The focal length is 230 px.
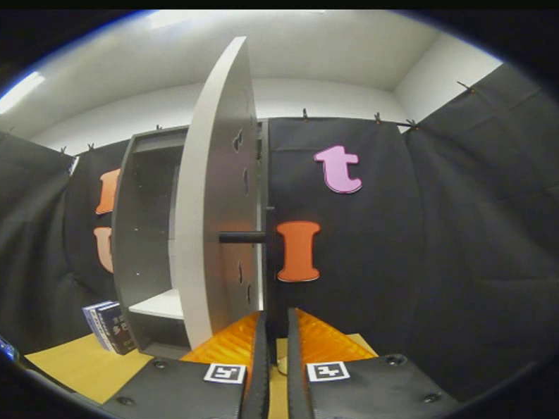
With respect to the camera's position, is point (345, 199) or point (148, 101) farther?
point (148, 101)

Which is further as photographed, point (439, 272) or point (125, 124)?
point (125, 124)

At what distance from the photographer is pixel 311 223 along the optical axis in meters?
0.853

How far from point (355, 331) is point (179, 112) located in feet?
6.009

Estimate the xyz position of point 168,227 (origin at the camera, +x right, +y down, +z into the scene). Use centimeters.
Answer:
(-40.8, 6.5, 77.7)

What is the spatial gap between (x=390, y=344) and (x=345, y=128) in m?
1.089

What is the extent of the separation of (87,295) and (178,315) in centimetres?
88.9

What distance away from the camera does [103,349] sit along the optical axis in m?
0.458

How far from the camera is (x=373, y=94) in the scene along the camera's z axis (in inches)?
62.45

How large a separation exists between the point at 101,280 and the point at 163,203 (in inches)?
27.14

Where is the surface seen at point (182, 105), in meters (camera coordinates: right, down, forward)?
(-0.689, -0.888, 1.425)

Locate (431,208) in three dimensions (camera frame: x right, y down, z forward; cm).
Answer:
(61.8, -2.5, 80.2)

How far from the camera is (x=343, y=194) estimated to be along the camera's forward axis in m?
0.868

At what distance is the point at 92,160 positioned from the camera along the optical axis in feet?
3.291

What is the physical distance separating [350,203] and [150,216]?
0.715 meters

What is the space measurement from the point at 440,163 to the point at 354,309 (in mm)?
753

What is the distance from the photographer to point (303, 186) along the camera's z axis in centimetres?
87.8

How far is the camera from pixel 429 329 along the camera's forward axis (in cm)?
66.7

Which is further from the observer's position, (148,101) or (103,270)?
(148,101)

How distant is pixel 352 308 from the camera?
0.802 m

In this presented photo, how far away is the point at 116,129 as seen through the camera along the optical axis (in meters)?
1.400
